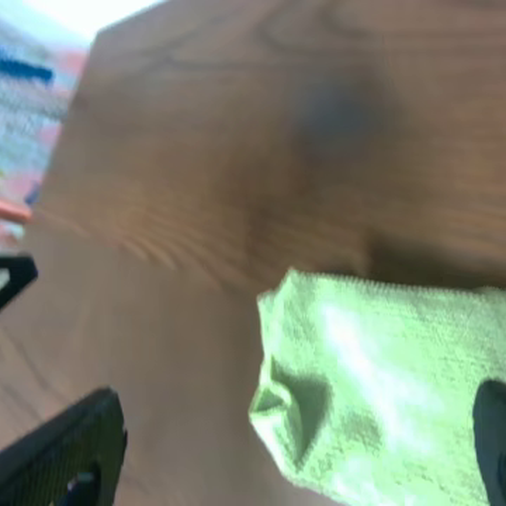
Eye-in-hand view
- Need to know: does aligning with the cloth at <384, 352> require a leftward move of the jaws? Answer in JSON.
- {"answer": false}
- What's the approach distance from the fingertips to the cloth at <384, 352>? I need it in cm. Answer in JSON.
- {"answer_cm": 10.5}
